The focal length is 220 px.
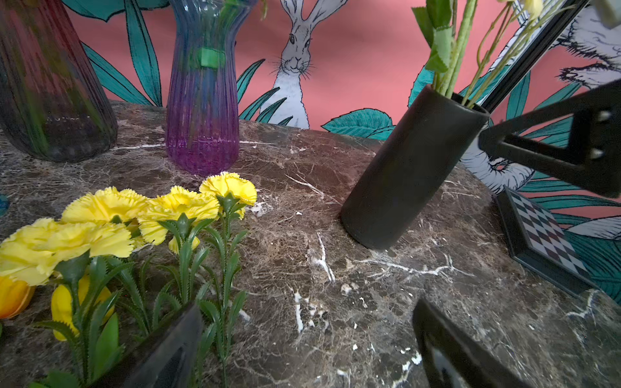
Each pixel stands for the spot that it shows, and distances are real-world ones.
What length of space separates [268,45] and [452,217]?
1.706 feet

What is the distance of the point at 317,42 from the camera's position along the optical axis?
1.526ft

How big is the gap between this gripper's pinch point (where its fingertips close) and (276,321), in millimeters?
158

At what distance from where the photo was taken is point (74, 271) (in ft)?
0.532

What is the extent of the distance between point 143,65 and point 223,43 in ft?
0.830

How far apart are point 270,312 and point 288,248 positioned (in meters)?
0.079

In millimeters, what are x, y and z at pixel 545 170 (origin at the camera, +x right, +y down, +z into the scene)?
(171, -12, 154)

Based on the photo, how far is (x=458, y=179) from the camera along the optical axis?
0.631m

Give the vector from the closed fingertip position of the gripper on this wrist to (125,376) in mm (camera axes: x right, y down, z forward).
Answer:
(-50, -2, -35)

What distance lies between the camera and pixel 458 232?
1.467 ft

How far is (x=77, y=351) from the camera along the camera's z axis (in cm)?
14.0

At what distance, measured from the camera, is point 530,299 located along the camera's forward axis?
14.79 inches

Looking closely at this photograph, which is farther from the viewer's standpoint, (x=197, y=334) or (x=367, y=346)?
(x=367, y=346)

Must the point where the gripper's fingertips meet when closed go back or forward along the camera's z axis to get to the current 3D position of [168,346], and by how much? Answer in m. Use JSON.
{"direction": "back", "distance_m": 0.021}

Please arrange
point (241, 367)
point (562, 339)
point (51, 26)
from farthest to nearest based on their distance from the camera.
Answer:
point (562, 339) > point (51, 26) > point (241, 367)

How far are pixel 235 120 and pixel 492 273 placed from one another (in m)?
0.503

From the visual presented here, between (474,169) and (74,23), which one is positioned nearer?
(74,23)

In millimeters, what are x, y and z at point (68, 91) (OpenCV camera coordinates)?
(-268, -102, 245)

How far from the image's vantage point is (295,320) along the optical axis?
0.771ft

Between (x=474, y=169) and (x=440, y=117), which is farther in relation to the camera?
(x=474, y=169)

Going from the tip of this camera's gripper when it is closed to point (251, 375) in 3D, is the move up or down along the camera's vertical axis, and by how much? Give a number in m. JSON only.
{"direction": "down", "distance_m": 0.105}

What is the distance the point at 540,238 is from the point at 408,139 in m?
0.454

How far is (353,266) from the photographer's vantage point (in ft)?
1.008

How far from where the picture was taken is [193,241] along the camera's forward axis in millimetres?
247

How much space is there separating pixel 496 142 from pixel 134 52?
532 millimetres

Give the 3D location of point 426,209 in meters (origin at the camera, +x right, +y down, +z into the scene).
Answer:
(0.261, 0.042, 0.468)

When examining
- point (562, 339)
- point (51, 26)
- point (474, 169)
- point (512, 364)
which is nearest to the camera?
point (51, 26)
